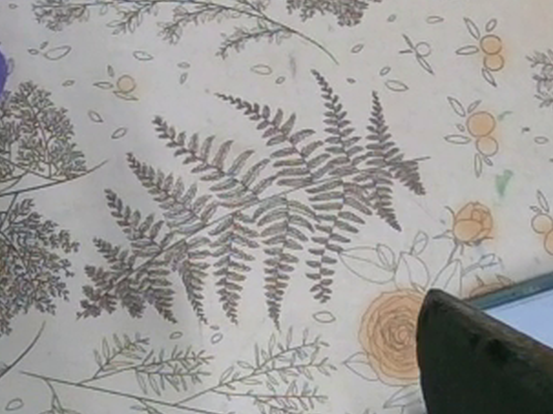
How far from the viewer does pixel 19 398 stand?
30.9 centimetres

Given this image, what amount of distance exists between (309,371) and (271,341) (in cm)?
2.0

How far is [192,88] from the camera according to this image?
33.5 centimetres

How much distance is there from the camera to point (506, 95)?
14.21 inches

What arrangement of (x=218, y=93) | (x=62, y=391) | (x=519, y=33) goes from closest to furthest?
(x=62, y=391), (x=218, y=93), (x=519, y=33)

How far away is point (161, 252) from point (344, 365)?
0.090 meters

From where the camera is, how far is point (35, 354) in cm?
31.2

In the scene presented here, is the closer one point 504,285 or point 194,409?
point 194,409

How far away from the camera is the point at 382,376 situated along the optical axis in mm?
338

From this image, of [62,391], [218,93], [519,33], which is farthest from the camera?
[519,33]

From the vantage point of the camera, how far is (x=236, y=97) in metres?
0.338

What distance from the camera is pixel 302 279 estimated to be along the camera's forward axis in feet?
1.101

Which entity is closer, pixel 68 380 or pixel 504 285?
pixel 68 380

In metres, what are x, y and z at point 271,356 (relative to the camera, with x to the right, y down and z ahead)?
(-0.003, 0.062, 0.330)

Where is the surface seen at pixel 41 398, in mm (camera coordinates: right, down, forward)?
(-96, 78, 311)

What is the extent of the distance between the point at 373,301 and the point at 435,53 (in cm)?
11.3

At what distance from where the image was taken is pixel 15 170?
31.8 cm

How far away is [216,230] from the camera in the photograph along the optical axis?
33.1cm

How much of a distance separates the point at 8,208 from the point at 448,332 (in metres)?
0.230

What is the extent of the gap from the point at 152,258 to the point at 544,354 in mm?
230

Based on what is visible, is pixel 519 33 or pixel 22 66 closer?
pixel 22 66

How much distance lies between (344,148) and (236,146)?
1.84 inches

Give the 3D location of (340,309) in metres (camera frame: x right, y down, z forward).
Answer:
(0.026, 0.043, 0.337)
